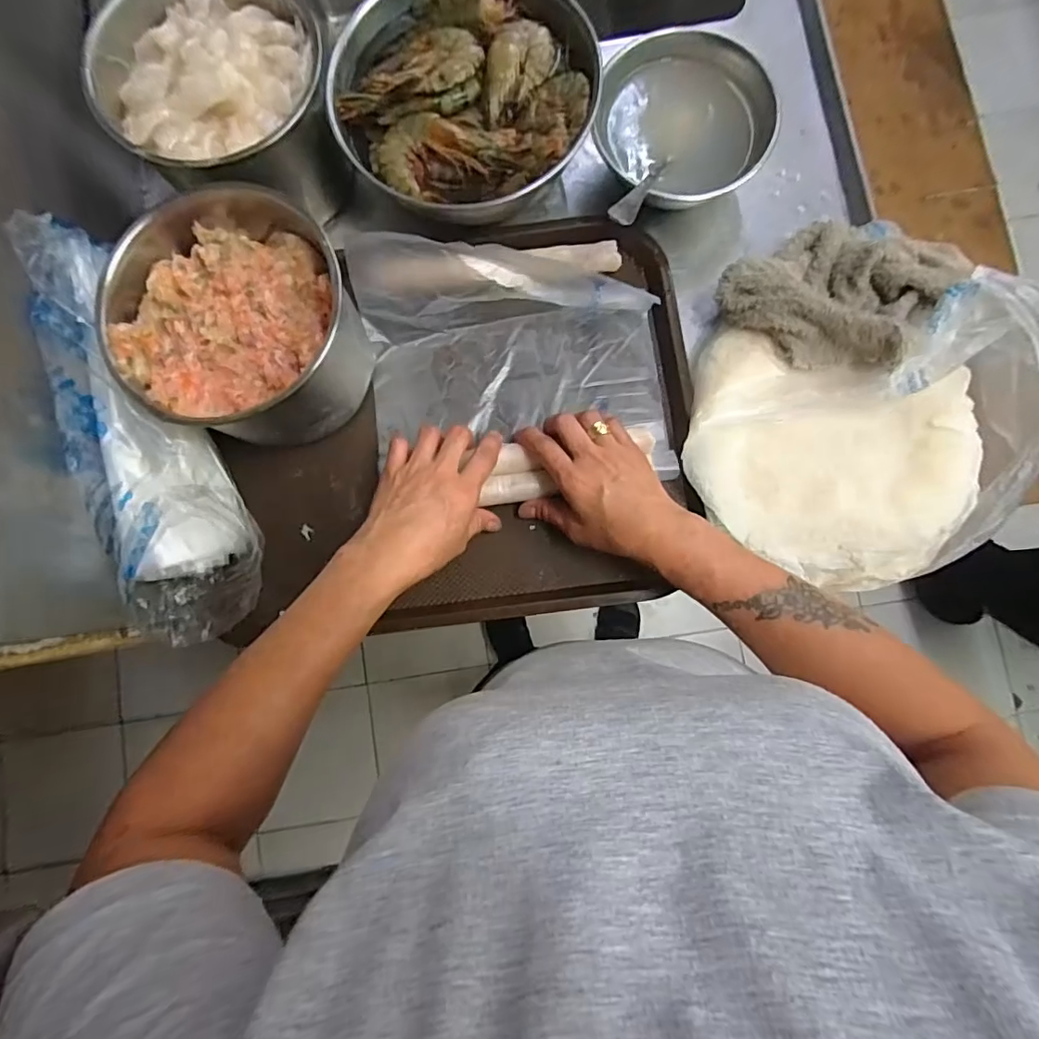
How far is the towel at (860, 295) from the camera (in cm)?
43.6
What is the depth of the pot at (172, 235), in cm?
42.3
